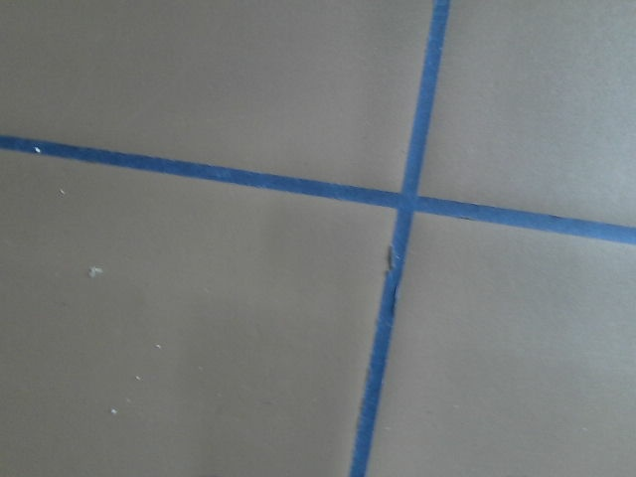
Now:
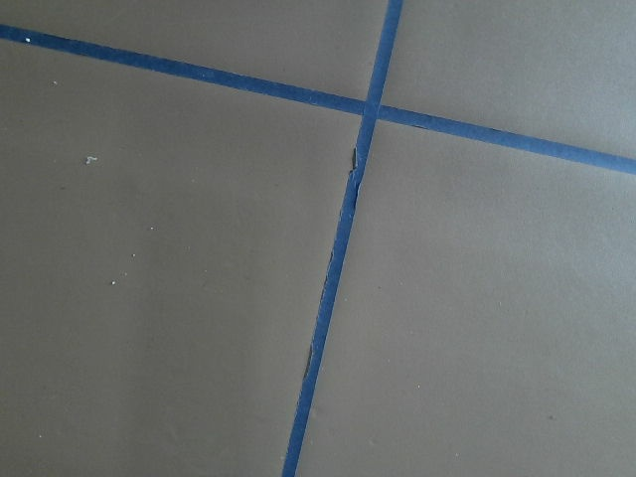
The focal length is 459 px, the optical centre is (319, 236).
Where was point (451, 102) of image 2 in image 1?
[500, 189]
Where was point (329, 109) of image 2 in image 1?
[358, 204]
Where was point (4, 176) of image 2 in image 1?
[6, 293]
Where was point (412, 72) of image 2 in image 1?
[452, 157]
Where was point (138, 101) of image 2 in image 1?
[149, 206]
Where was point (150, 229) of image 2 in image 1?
[160, 348]
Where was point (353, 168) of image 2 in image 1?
[389, 268]
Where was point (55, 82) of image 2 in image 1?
[62, 191]
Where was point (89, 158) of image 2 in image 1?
[94, 270]
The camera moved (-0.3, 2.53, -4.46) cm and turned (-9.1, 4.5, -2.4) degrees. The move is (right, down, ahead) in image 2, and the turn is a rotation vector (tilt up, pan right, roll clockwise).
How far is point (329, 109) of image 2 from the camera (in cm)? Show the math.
In image 1: (358, 204)
Lens distortion: small
Corrected for the turn = (358, 204) rotated by (9.1, -4.5, 2.4) degrees = (325, 130)
Parallax in y = 130 − 109 = 21 px
Pixels from centre = 130 − 236 = -106 px
Depth = (focal length × move down − pixels from centre × move ahead) / parallax = (459 × 2.53 − (-106) × (-4.46)) / 21 = (1161.27 − 472.76) / 21 = 688.51 / 21 = 32.8 cm
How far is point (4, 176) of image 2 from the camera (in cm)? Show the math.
In image 1: (6, 293)
Lens distortion: small
Corrected for the turn = (6, 293) rotated by (9.1, -4.5, 2.4) degrees = (-49, 206)
Parallax in x = -49 − 4 = -53 px
Pixels from centre = -49 − 319 = -368 px
Depth = (focal length × move right − pixels from centre × move ahead) / parallax = (459 × (-0.3) − (-368) × (-4.46)) / (-53) = (-137.7 − 1641.28) / (-53) = -1778.98 / (-53) = 33.6 cm
